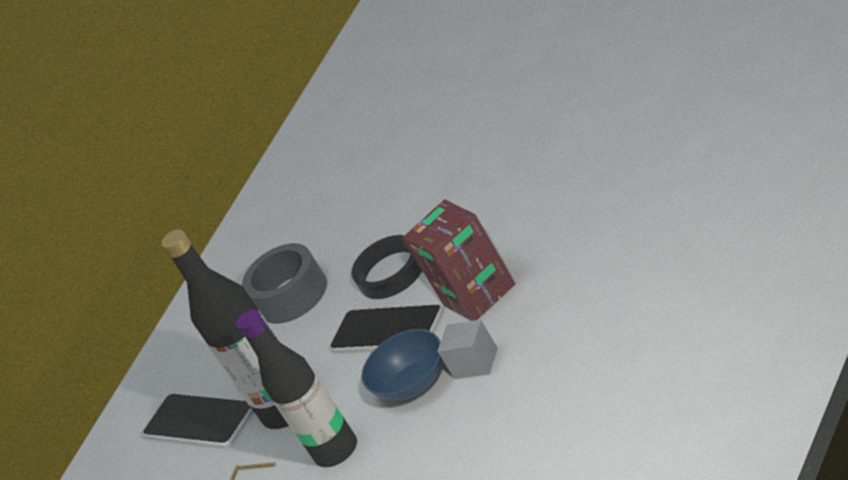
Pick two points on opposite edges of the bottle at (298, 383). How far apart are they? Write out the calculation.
True size ~ 5.8 cm
Edge pixels: (273, 400), (314, 373)
Size in the image = sqrt((314 - 273)**2 + (400 - 373)**2) = 49 px
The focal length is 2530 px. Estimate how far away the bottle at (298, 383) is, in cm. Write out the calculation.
Distance from the camera = focal length * true size / size in the image = 2530 * 5.8 / 49 = 299.5 cm
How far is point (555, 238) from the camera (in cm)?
320.2
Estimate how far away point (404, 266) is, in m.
3.257
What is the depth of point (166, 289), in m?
4.753
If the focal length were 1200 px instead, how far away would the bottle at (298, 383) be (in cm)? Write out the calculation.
Distance from the camera = focal length * true size / size in the image = 1200 * 5.8 / 49 = 142.0 cm
